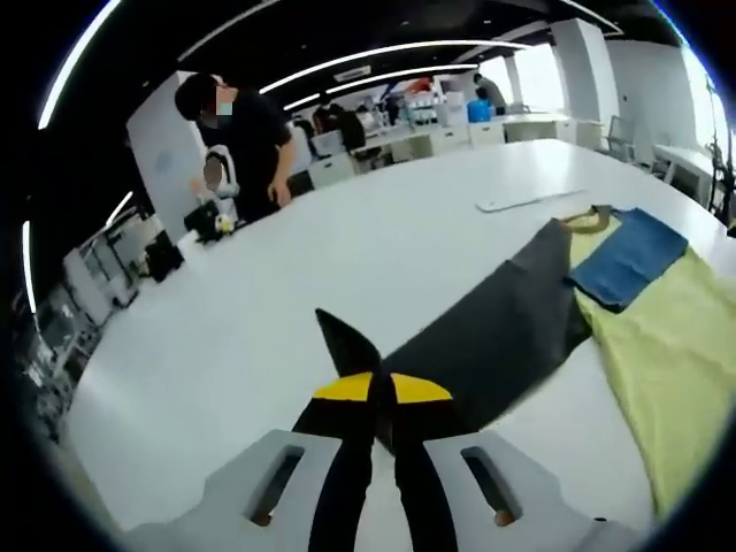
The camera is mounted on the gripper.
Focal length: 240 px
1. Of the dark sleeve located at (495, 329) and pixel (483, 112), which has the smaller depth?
the dark sleeve located at (495, 329)
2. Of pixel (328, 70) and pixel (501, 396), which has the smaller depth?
pixel (501, 396)
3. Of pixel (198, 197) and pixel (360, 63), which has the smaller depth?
pixel (198, 197)
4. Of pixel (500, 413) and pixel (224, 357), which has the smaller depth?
pixel (500, 413)
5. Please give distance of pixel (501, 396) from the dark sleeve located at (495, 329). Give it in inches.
2.8 in
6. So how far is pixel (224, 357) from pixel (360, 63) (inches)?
236.3 in
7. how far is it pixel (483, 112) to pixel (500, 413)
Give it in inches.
104.9 in
